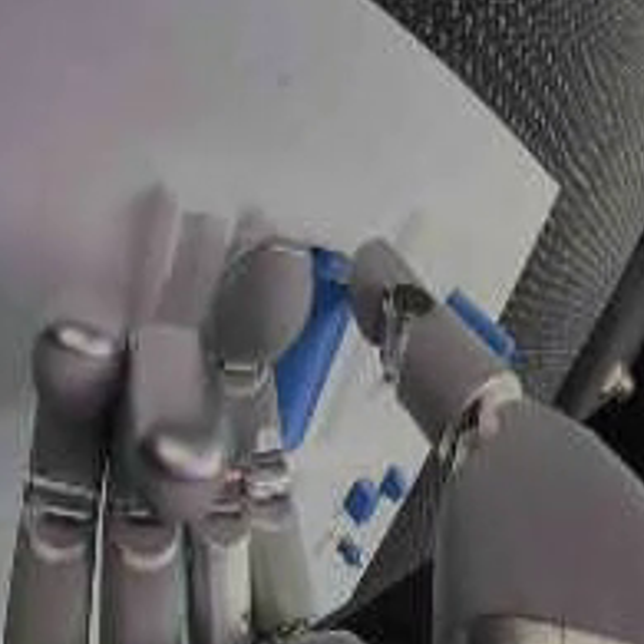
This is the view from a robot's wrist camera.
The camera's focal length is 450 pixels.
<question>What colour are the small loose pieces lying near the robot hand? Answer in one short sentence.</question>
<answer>The small loose pieces are blue.</answer>
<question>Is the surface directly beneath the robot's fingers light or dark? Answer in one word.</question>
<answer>Light</answer>
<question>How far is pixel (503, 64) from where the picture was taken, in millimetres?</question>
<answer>That's 191mm.</answer>
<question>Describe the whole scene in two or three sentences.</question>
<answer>A grey robotic hand with jointed fingers reaches over a pale, flat surface, with its thumb and a finger close to a blue object. Several smaller blue pieces lie nearby. A dark, textured area is visible beyond the edge of the pale surface.</answer>
